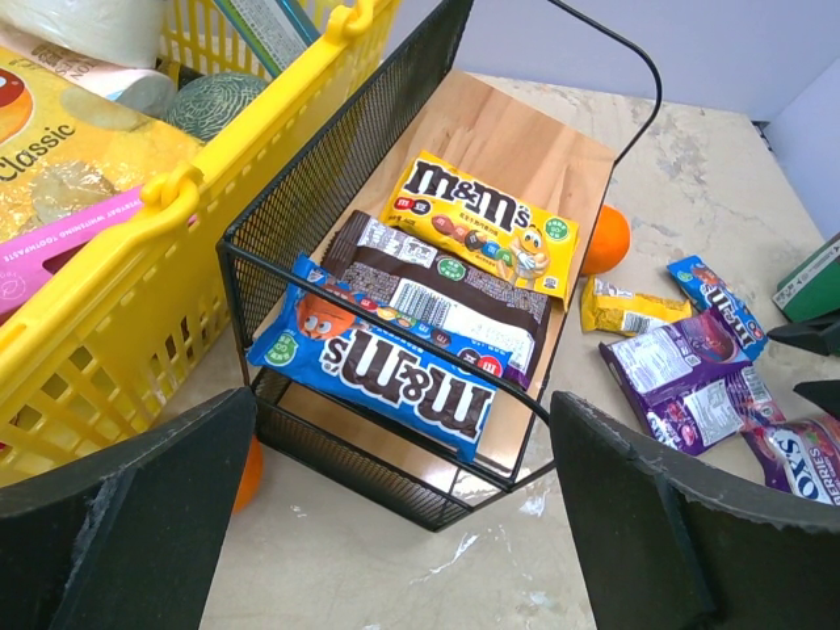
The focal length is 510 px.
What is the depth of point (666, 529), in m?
0.081
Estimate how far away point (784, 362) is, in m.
0.588
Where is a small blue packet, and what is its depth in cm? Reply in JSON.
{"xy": [704, 288], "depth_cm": 57.7}
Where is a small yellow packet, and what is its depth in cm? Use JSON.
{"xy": [610, 309], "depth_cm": 52.6}
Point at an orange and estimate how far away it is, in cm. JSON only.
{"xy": [610, 236], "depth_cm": 51.1}
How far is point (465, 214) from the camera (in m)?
0.308
